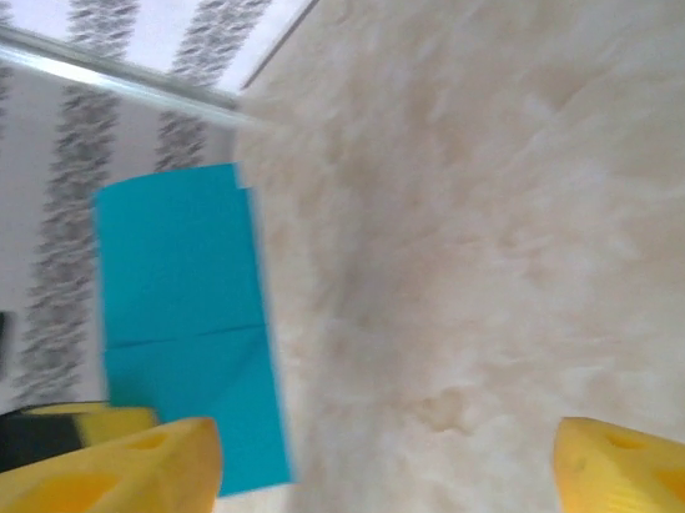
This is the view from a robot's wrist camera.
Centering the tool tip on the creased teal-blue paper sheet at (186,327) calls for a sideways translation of 117 mm left.
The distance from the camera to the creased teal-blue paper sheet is 288 mm.
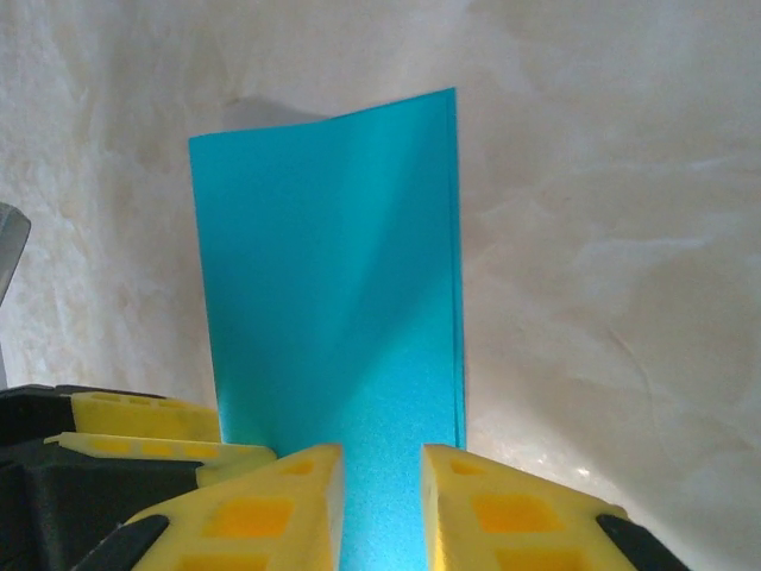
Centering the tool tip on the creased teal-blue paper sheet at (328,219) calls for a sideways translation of 15 mm left.
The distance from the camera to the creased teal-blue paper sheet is 132 mm.
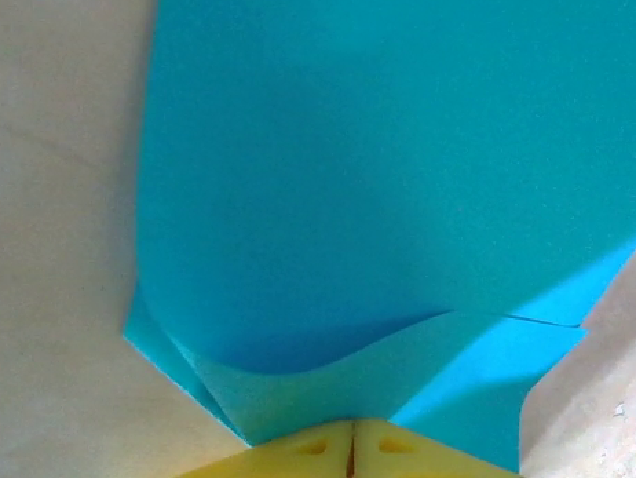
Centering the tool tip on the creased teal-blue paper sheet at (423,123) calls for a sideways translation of 10 mm right.
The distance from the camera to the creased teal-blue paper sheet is 72 mm.
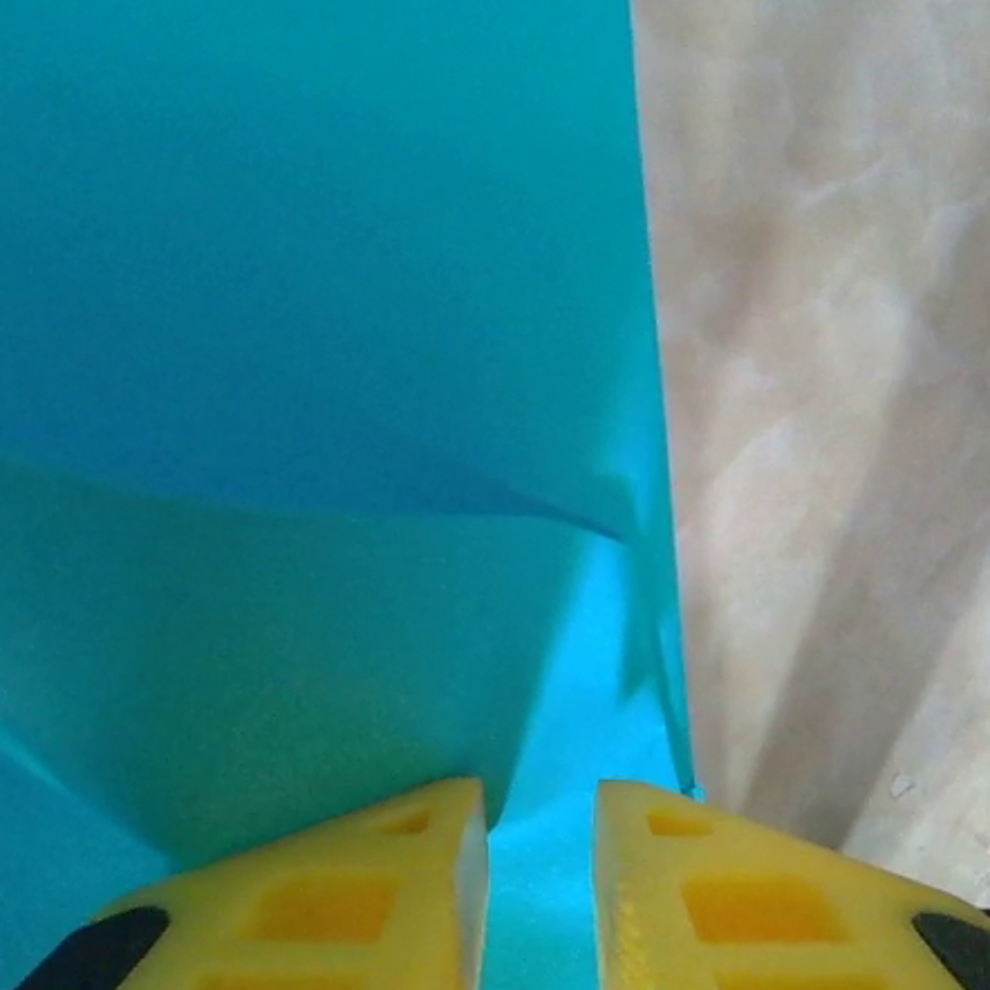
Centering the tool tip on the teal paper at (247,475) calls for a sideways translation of 22 mm left.
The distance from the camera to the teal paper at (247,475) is 66 mm.
